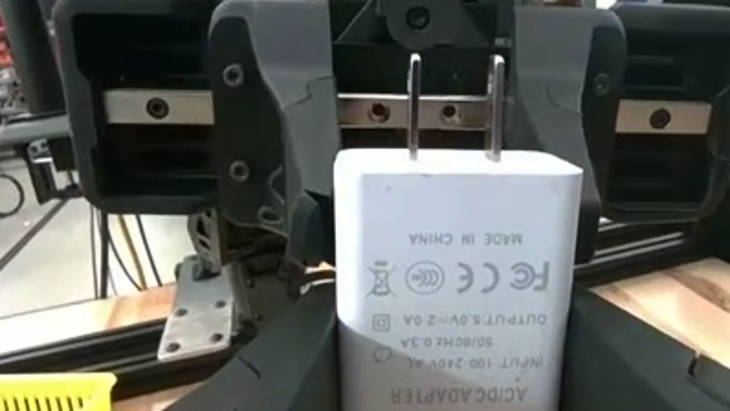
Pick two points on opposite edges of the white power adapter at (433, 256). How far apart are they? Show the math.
Physical size ~ 3.6 cm
Edge pixels: (336, 256), (573, 256)
Size in pixels = 573 - 336 = 237 px
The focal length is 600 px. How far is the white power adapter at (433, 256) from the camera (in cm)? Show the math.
Depth = focal length * physical size / size in pixels = 600 * 3.6 / 237 = 9.1 cm
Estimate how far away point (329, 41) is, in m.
0.14
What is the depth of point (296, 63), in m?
0.14
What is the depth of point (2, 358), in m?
0.44
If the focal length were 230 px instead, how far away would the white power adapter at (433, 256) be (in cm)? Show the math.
Depth = focal length * physical size / size in pixels = 230 * 3.6 / 237 = 3.5 cm
